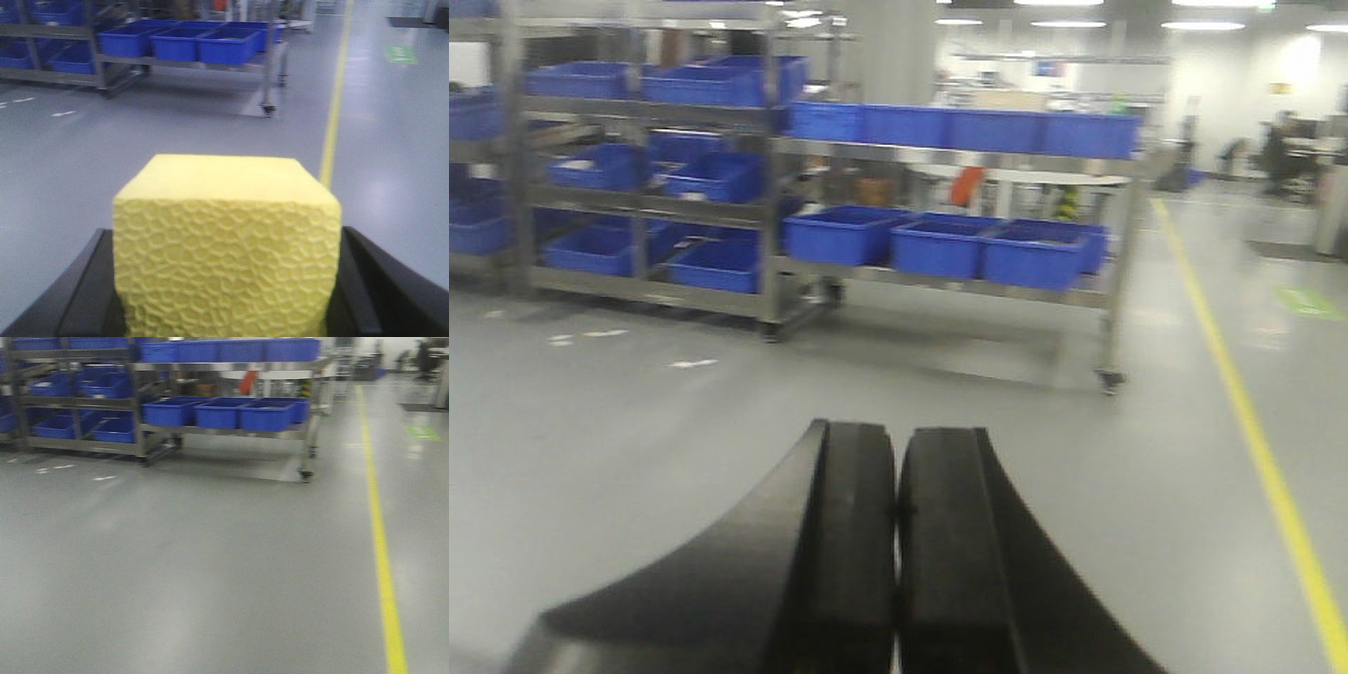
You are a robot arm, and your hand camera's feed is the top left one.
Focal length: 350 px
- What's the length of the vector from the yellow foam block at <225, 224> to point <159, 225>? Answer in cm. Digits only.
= 1.6
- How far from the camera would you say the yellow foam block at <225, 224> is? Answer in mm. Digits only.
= 82
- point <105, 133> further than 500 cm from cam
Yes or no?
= No
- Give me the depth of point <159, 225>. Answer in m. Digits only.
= 0.083
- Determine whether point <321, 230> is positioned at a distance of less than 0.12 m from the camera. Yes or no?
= Yes
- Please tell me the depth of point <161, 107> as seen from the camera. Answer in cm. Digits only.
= 276.4
